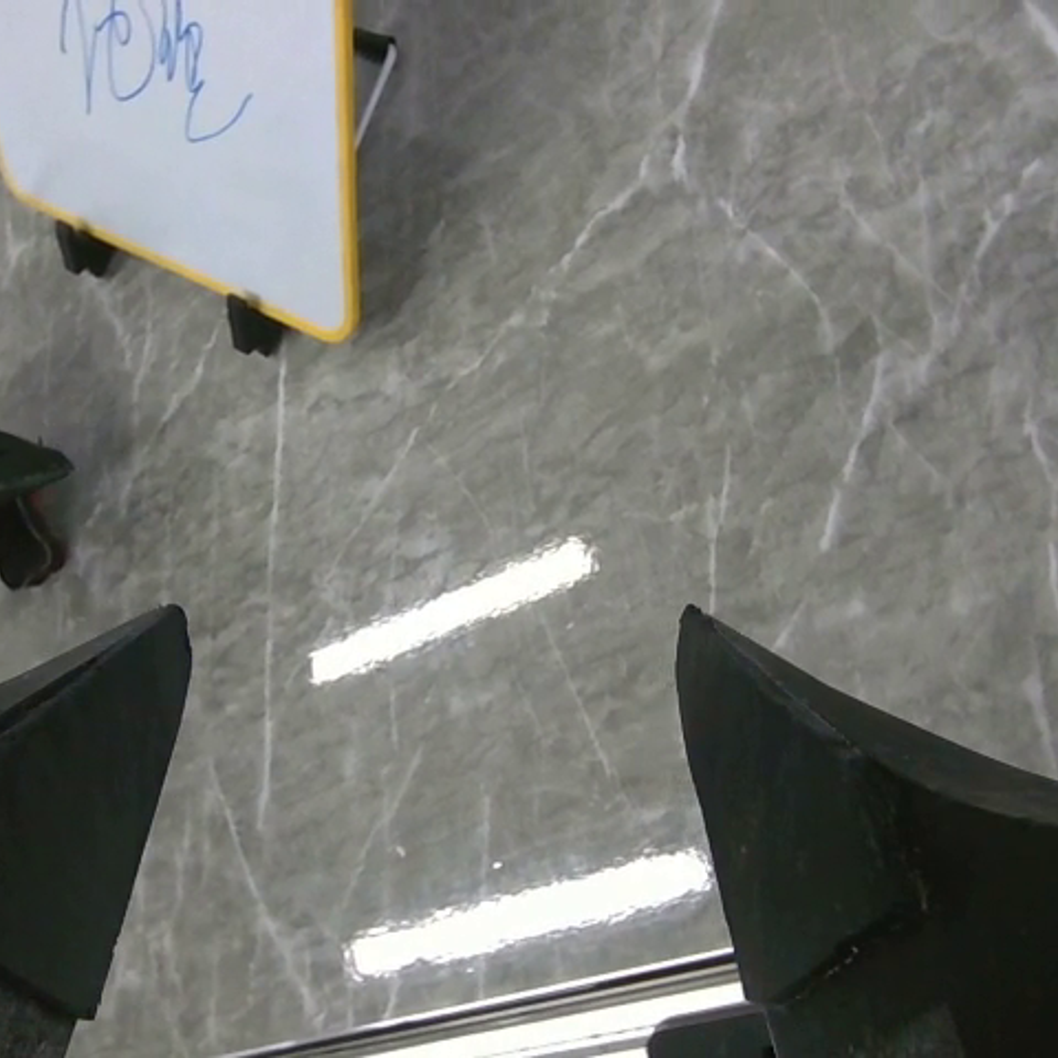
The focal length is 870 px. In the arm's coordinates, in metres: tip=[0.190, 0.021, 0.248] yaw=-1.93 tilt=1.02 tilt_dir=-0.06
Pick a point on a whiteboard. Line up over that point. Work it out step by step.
Whiteboard: pixel (173, 126)
Where the gripper would land: (699, 609)
Gap right in the picture ~ -0.232 m
Gap up in the picture ~ 0.233 m
Picture right, in the arm's axes = (cos(yaw), sin(yaw)) = (cos(-1.93), sin(-1.93)) = (-0.352, -0.936)
Picture up, in the arm's axes = (-sin(yaw), cos(yaw)) = (0.936, -0.352)
Move = gap right * picture right + gap up * picture up = -0.232 * (-0.352, -0.936) + 0.233 * (0.936, -0.352) = (0.300, 0.135) m
New position = tip + move = (0.190, 0.021) + (0.300, 0.135) = (0.490, 0.156) m
Length of the move = sqrt(0.300**2 + 0.135**2) = 0.329 m
Lined up before the move (within 0.02 m)? 0.329 >= 0.02, so no
